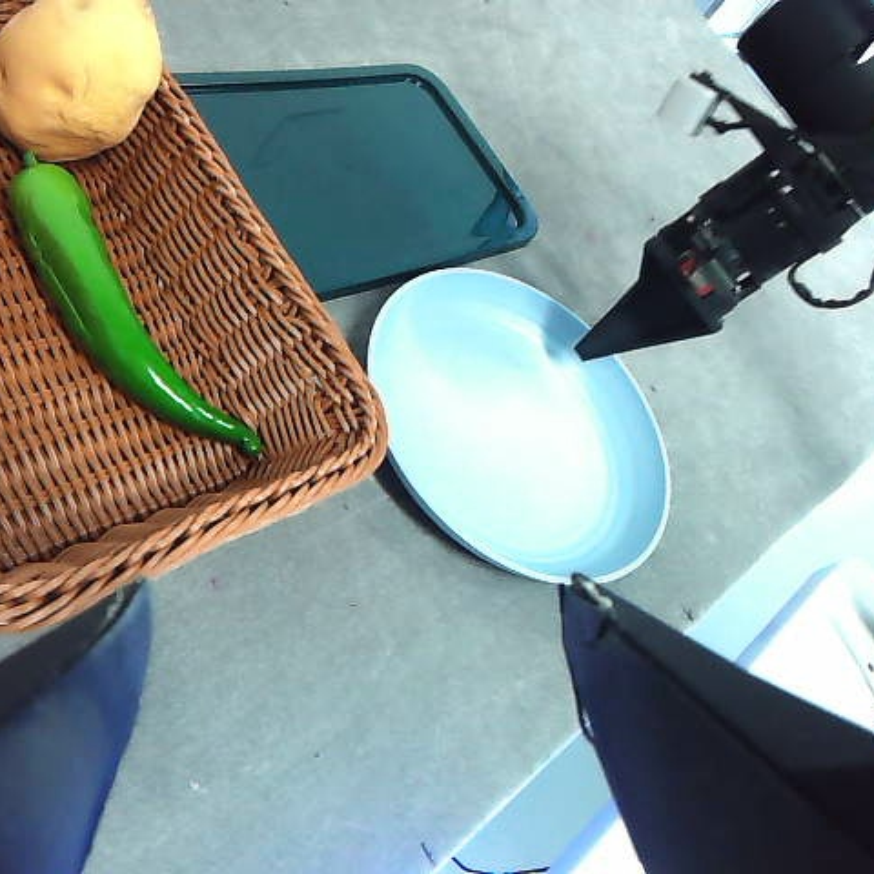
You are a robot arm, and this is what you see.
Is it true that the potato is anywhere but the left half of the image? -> no
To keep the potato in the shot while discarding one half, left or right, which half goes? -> right
